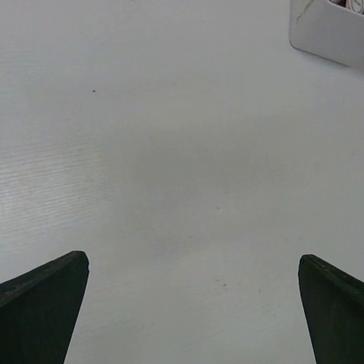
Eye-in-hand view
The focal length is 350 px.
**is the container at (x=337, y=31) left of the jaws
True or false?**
False

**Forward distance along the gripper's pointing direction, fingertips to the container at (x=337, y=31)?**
31.6 centimetres

